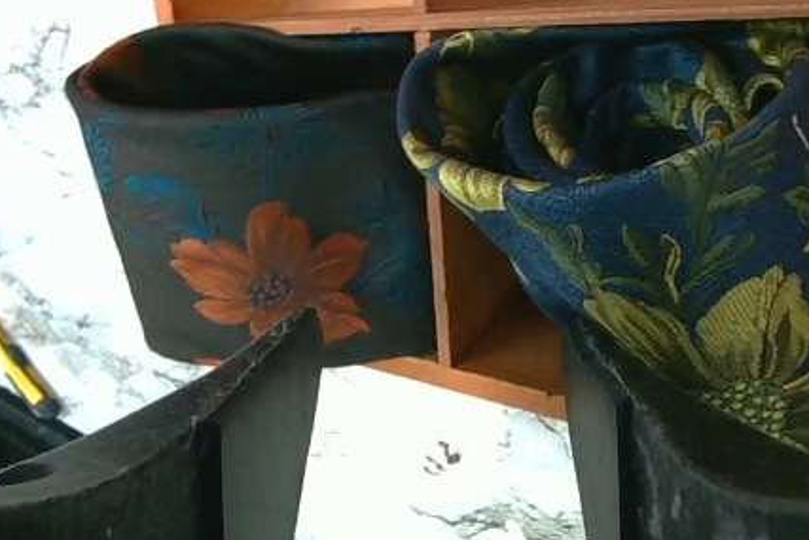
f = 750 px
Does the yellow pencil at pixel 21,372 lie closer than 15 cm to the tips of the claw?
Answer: No.
